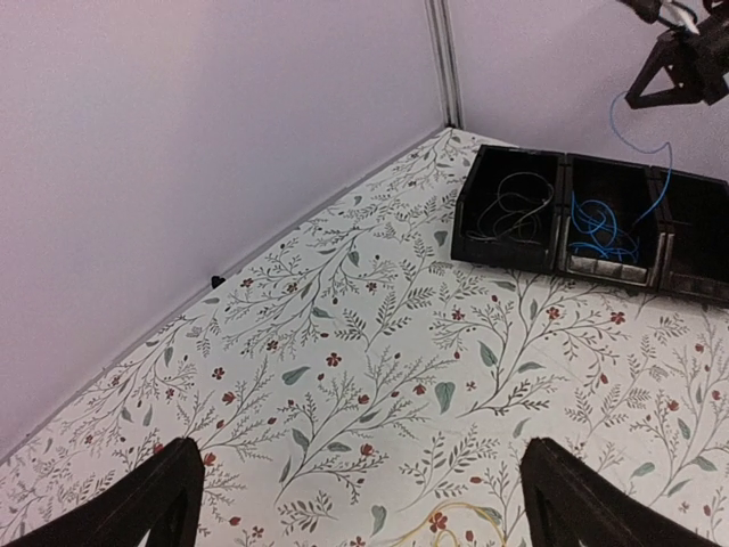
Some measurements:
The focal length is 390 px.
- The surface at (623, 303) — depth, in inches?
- 14.4 inches
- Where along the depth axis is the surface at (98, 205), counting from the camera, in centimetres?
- 40.7 centimetres
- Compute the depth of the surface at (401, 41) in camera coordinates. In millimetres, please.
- 608 millimetres
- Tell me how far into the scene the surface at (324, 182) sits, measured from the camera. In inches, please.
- 25.1 inches
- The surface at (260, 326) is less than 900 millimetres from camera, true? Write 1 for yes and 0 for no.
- 1
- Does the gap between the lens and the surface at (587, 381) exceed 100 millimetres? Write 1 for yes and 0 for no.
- 1
